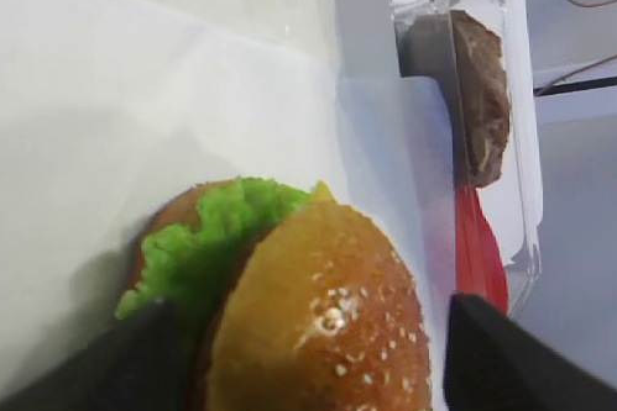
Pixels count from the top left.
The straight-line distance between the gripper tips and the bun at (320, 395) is 8 millimeters.
